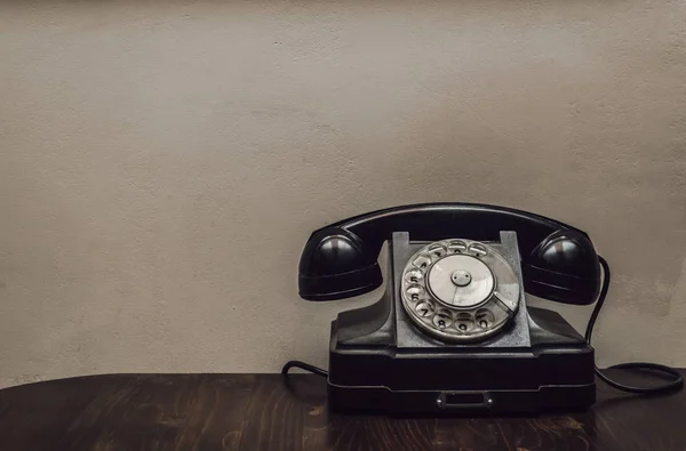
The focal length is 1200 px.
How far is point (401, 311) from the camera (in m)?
0.809
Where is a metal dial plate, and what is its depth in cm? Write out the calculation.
Location: (460, 290)
Edges: (401, 282), (518, 298)
Size in pixels = √((518 − 401)² + (298 − 282)²) = 118 px
Physical size ≈ 7.9 cm
Depth = focal length × physical size / size in pixels = 1200 × 7.9 / 118 = 80.3 cm
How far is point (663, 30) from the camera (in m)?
0.903
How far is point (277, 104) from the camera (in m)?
0.912
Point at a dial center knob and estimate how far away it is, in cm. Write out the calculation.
Location: (460, 281)
Edges: (427, 278), (494, 283)
Size in pixels = √((494 − 427)² + (283 − 278)²) = 67 px
Physical size ≈ 4.5 cm
Depth = focal length × physical size / size in pixels = 1200 × 4.5 / 67 = 80.6 cm
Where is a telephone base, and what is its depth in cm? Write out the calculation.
Location: (461, 401)
Edges: (330, 401), (593, 401)
Size in pixels = 593 − 330 = 263 px
Physical size ≈ 17.1 cm
Depth = focal length × physical size / size in pixels = 1200 × 17.1 / 263 = 78.0 cm
